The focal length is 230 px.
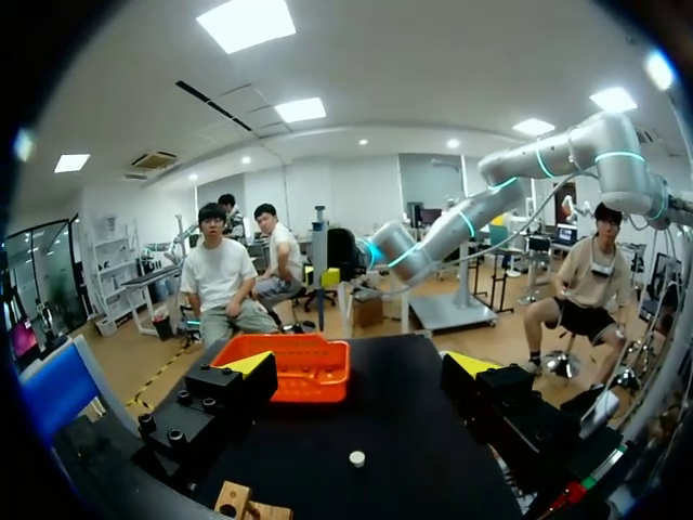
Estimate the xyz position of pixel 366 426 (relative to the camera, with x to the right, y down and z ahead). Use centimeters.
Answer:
(1.7, 27.6, 34.1)

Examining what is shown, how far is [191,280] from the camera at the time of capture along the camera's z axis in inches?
48.85

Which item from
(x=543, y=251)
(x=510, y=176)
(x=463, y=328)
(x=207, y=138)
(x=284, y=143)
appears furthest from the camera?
(x=284, y=143)

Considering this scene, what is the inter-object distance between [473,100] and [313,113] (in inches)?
85.36

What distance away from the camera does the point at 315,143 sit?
372.2cm

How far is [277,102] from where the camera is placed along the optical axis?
6.922 feet

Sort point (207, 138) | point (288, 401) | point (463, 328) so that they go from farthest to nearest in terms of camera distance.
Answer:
point (207, 138), point (463, 328), point (288, 401)

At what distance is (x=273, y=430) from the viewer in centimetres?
32.7

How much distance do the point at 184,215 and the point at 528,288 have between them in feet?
24.430

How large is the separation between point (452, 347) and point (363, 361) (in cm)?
151.4

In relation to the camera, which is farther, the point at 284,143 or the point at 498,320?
the point at 284,143

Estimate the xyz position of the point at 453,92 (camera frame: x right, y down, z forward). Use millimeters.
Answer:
(1187, -2204, 2023)

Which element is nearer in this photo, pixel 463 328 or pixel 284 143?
pixel 463 328

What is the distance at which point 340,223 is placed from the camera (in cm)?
508.3

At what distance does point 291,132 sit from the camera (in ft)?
10.299

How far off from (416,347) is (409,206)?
486.8 cm

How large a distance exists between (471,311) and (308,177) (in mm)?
4331

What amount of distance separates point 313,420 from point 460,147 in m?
5.378

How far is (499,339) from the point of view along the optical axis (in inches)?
68.16

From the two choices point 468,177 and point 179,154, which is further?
point 468,177

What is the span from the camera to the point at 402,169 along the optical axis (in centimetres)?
497.0

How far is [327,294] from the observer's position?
3.102 metres

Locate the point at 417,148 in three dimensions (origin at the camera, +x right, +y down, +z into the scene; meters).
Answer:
(1.338, -2.704, 4.477)
